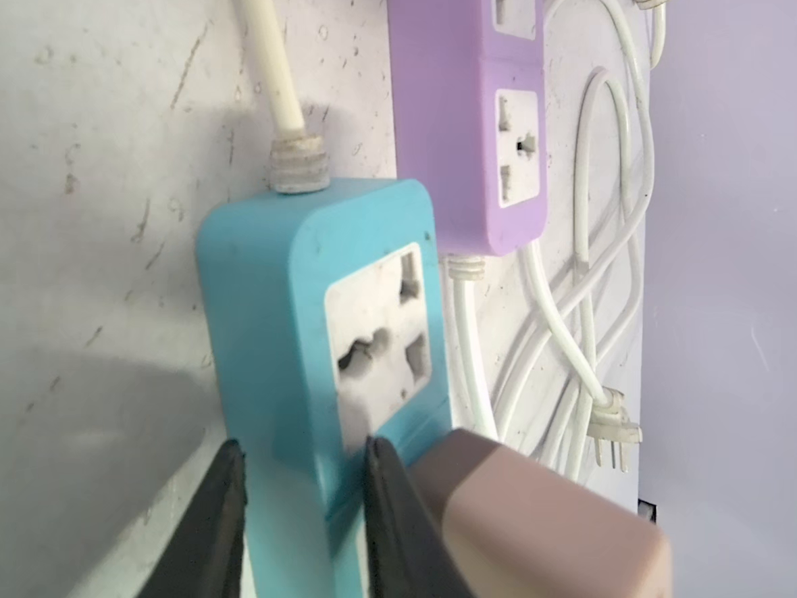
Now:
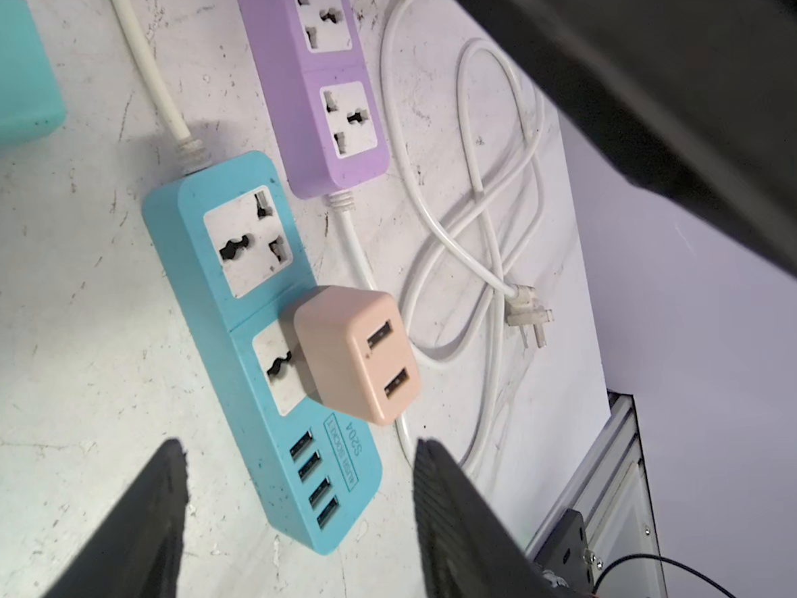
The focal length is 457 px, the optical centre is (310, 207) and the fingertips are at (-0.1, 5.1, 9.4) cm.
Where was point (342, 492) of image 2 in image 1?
out of view
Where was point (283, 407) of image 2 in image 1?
out of view
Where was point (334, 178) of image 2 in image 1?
[491, 238]
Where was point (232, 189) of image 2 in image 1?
[373, 245]
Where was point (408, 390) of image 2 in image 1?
out of view
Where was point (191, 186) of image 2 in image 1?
[316, 232]
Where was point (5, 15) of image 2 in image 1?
out of view
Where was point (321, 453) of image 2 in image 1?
out of view
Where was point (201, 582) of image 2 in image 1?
out of view
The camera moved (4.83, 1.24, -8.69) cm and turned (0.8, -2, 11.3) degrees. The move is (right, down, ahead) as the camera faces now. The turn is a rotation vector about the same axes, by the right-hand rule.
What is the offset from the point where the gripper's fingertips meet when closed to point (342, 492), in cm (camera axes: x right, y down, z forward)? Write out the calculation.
In image 1: out of view, so can't triangulate
Depth ≈ 20.1 cm
Right of the camera ≈ 1.4 cm
Down from the camera ≈ 11.7 cm
Offset = (right, down, depth) − fingertips = (1.4, 11.7, 20.1) − (-0.1, 5.1, 9.4) = (1.5, 6.6, 10.7) cm
Between the fingers? no
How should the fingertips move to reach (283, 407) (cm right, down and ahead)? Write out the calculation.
In image 1: out of view, so can't triangulate
Depth ≈ 18.6 cm
Right of the camera ≈ -1.1 cm
Down from the camera ≈ 7.6 cm
Offset = (right, down, depth) − fingertips = (-1.1, 7.6, 18.6) − (-0.1, 5.1, 9.4) = (-1.0, 2.5, 9.2) cm
Between the fingers? no
